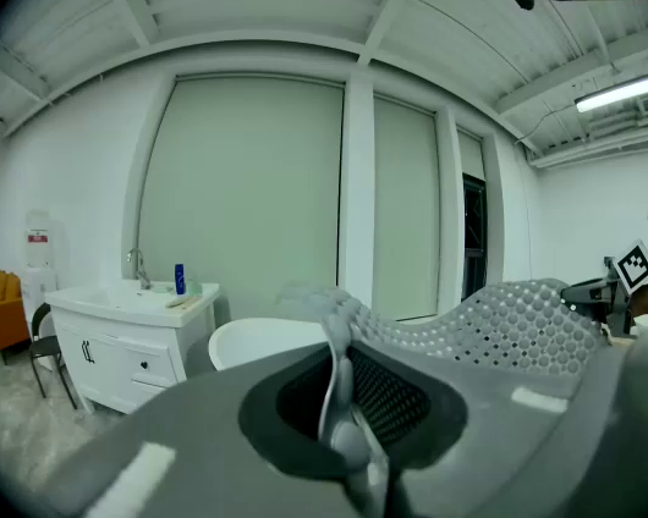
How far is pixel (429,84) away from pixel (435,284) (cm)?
192.5 cm

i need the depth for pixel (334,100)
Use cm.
121.9 cm

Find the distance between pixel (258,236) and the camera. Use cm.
121.1 cm

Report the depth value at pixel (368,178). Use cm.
118.1 cm

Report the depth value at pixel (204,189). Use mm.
1115 mm

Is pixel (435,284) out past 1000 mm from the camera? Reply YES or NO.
YES

